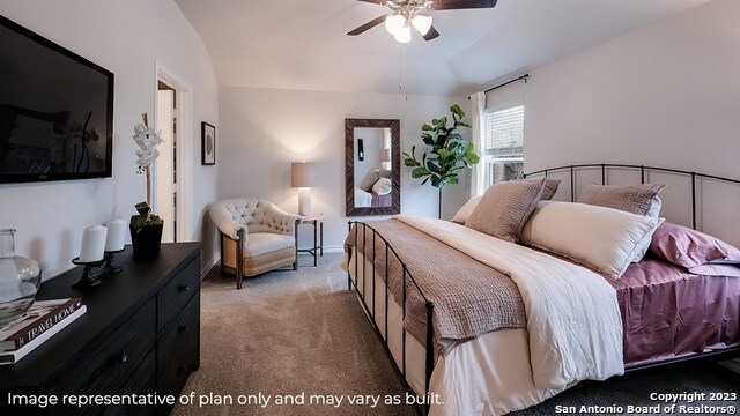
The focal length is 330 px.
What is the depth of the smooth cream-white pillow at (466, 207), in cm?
328.5
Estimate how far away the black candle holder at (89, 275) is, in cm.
134.7
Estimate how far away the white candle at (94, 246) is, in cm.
139.1
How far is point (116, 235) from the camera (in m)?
1.616
